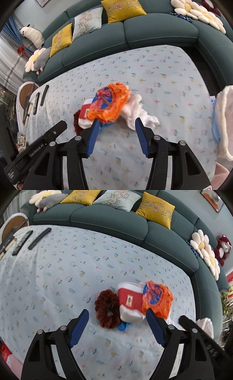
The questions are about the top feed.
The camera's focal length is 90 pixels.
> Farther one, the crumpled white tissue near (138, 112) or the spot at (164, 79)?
the spot at (164, 79)
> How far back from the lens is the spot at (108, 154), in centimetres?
20.2 cm
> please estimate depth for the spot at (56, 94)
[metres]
0.398 m
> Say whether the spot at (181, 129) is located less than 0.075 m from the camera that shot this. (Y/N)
N
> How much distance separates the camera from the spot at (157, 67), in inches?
10.4 in
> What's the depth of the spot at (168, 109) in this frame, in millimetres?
202 mm
